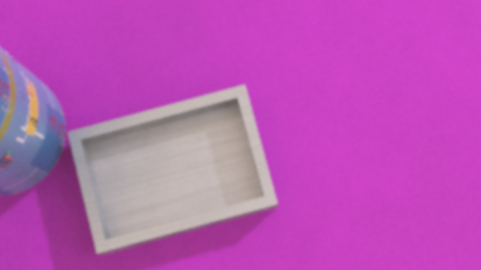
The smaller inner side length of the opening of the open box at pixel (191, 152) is 4.2 centimeters.
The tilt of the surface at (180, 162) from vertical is 90°.
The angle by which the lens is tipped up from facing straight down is 8°.
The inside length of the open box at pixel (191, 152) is 6.6 centimeters.
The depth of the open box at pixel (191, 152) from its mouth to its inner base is 1.5 centimeters.
